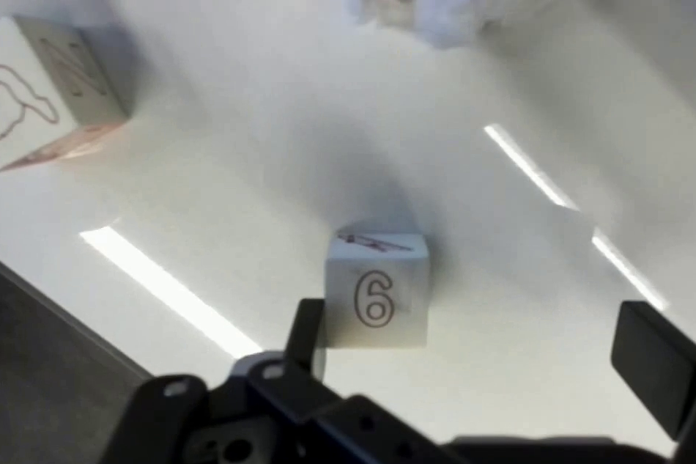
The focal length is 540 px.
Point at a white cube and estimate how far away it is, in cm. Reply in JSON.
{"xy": [376, 262], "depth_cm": 15.5}
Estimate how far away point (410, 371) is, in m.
0.20
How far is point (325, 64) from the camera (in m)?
0.16
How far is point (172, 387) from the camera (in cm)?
10.6
